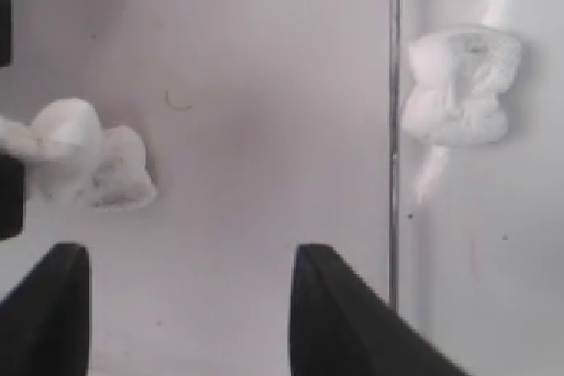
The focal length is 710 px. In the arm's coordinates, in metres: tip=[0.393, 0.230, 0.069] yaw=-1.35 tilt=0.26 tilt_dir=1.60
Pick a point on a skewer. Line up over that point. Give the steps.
Skewer: pixel (398, 7)
Going straight down, the gripper lands at: (267, 130)
Gap right in the image ~ 0.032 m
Gap up in the image ~ 0.037 m
Image right, in the arm's axes = (cos(yaw), sin(yaw)) = (cos(-1.35), sin(-1.35)) = (0.219, -0.976)
Image up, in the arm's axes = (-sin(yaw), cos(yaw)) = (0.976, 0.219)
Move = gap right * image right + gap up * image up = 0.032 * (0.219, -0.976) + 0.037 * (0.976, 0.219) = (0.043, -0.023) m
Goal = tip + move = (0.393, 0.230) + (0.043, -0.023) = (0.436, 0.207) m
Distance to move = sqrt(0.043**2 + (-0.023)**2) = 0.049 m
Lined up already (within 0.02 m)? 0.049 >= 0.02, so no
